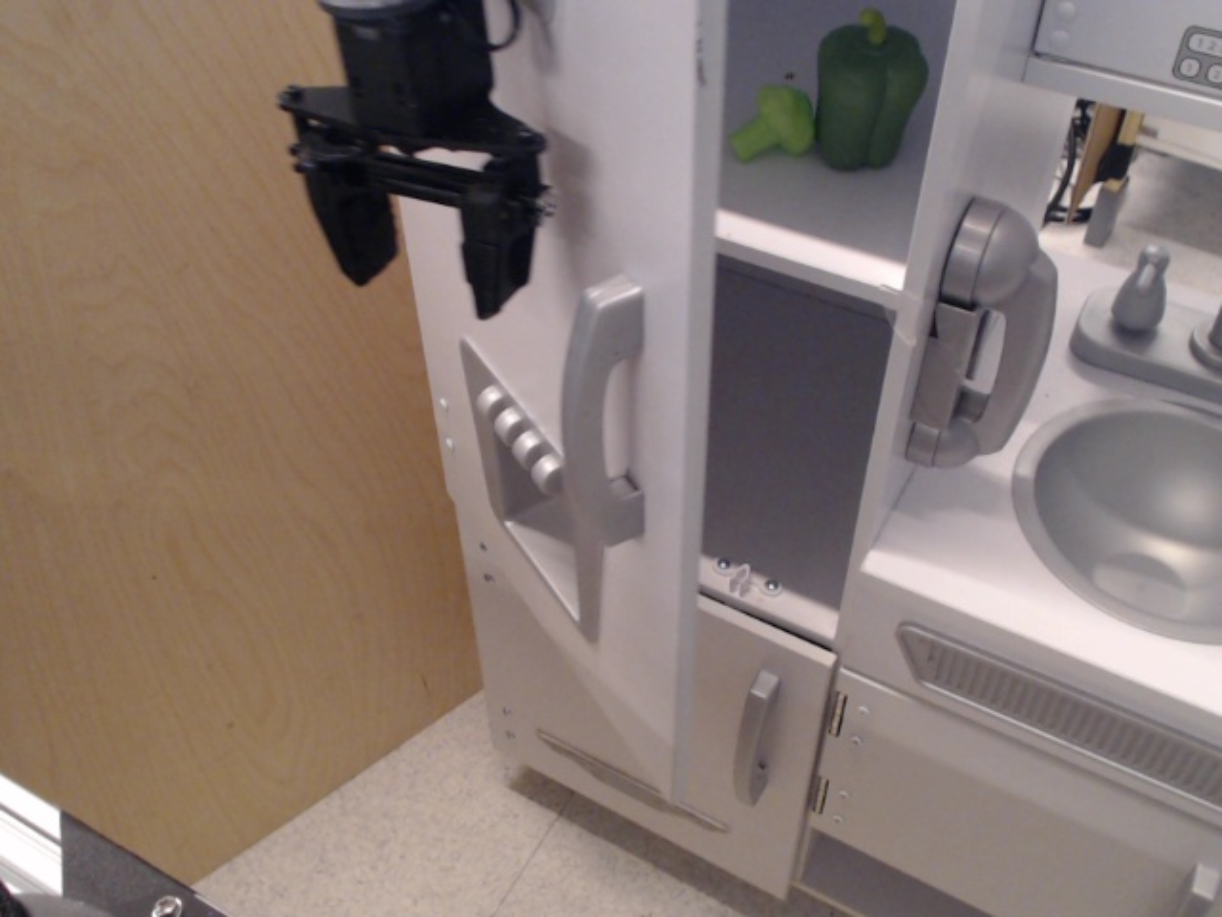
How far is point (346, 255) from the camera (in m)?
0.42
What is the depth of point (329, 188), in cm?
40.5
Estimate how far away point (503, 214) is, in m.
0.38
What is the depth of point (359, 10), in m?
0.34
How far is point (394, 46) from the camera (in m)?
0.36
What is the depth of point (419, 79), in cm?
36.4
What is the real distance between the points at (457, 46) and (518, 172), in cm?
4.6
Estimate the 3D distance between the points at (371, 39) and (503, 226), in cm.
7.0
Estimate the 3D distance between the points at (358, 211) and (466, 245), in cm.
5.6
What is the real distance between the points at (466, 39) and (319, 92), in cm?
5.9
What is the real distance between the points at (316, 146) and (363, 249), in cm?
4.2
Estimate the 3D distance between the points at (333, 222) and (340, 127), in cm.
3.8
